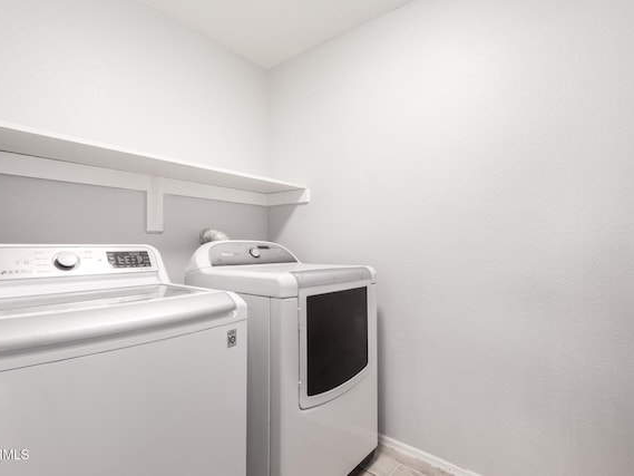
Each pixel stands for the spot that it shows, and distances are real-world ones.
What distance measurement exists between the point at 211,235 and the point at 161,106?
76cm

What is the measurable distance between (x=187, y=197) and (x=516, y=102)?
170 cm

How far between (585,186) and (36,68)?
228 centimetres

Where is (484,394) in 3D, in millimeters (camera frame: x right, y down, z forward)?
(751, 704, 1480)

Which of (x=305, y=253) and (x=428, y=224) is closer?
(x=428, y=224)

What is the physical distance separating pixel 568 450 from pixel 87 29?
2.74 m

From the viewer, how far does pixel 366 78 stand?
1.86 meters

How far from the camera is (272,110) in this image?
92.3 inches

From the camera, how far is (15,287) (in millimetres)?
976

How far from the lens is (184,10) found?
173cm

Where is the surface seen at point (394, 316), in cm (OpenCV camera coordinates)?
(42, 42, 175)

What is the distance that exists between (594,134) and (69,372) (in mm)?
1817

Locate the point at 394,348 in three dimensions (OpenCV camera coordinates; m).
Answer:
(0.42, 0.59, 1.74)

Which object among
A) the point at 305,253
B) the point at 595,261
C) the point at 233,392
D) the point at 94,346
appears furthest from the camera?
the point at 305,253

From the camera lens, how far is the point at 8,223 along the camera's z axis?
1247 millimetres

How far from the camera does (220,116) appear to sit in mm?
2033

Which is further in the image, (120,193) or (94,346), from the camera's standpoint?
(120,193)

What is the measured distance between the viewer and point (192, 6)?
1.70m

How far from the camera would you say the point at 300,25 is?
1.87 meters

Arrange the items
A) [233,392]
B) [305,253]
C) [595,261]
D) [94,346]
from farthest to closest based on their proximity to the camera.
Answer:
[305,253] > [595,261] > [233,392] > [94,346]

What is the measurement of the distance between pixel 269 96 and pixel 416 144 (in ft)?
4.06

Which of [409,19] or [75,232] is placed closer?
[75,232]

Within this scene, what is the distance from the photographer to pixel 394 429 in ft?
5.67
